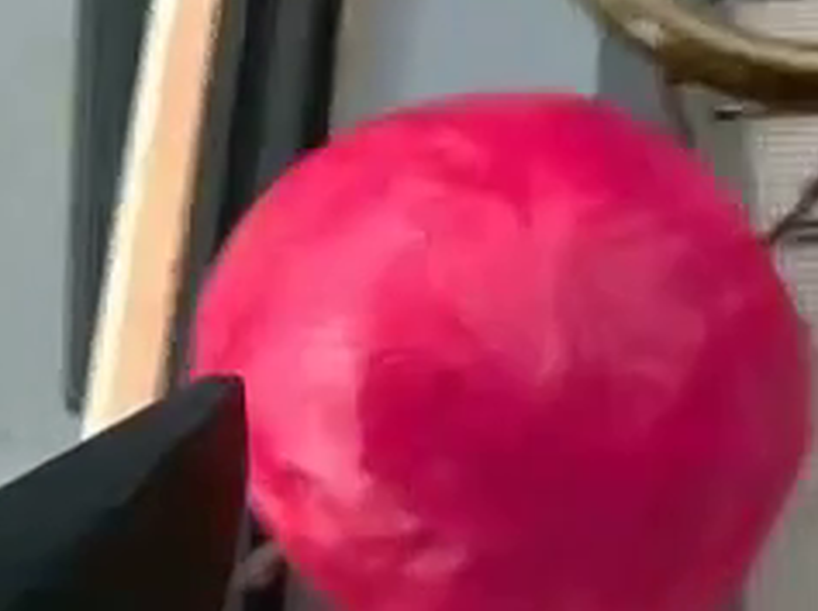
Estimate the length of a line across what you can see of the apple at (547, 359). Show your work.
Actual size ≈ 6.4 cm
Opposite edges: (300, 571), (733, 200)
Apparent size = √((733 − 300)² + (571 − 200)²) = 570 px
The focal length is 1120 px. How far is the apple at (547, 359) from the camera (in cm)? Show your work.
Distance = focal length × actual size / apparent size = 1120 × 6.4 / 570 = 12.6 cm
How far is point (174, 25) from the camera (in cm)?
21.0
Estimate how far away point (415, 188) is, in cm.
12.3
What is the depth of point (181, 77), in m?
0.204
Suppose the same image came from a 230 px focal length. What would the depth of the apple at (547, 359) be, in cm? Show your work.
Distance = focal length × actual size / apparent size = 230 × 6.4 / 570 = 2.6 cm
